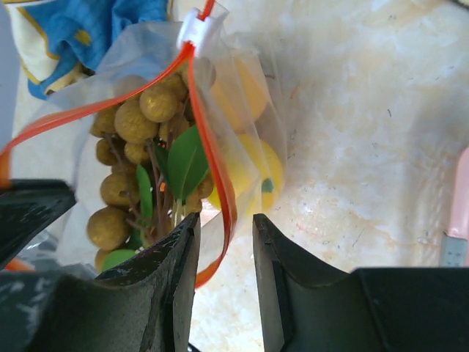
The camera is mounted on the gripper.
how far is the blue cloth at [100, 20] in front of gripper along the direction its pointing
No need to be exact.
28 centimeters
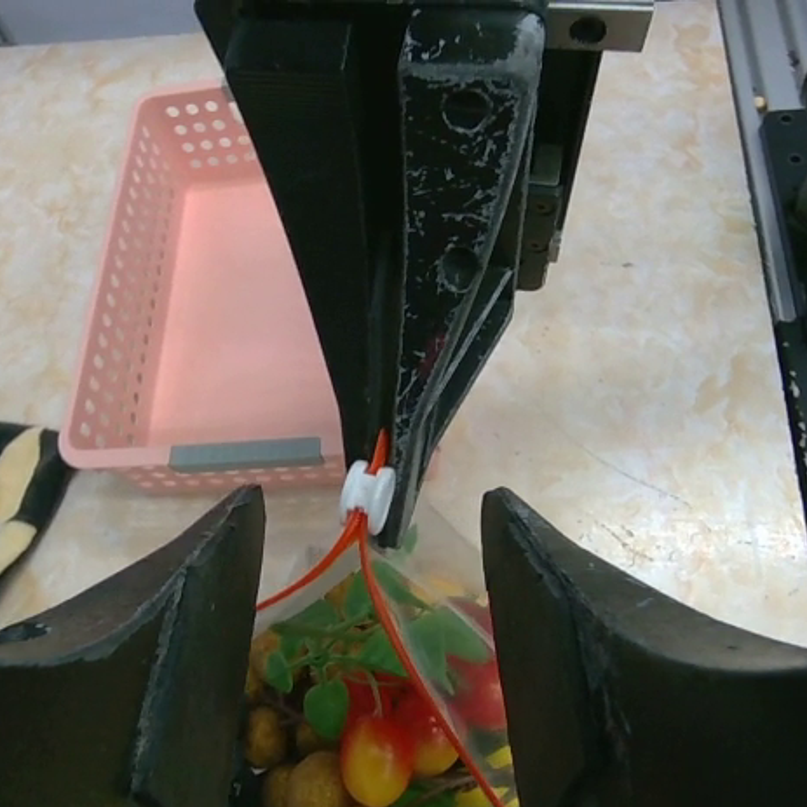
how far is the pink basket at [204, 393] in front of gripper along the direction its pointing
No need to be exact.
23 centimeters
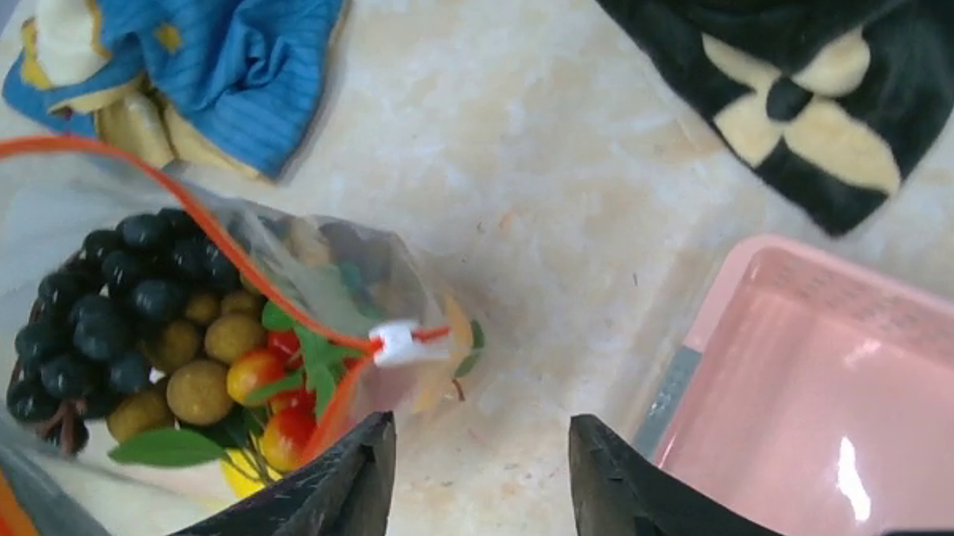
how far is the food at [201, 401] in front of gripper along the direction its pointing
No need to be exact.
7 centimeters
